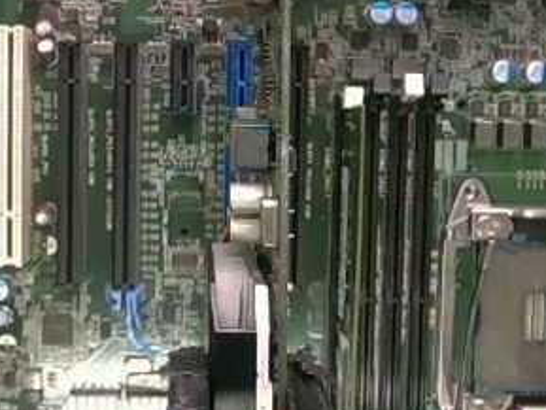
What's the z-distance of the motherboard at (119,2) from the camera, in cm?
The depth is 26.5 centimetres.

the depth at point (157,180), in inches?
Roughly 10.8 inches from the viewpoint.

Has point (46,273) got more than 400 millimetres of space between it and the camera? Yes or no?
no

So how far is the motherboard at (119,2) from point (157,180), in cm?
Best guess: 6.7 centimetres.

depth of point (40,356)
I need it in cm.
I'd estimate 27.8 centimetres.

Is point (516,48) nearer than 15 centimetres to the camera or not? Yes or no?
no

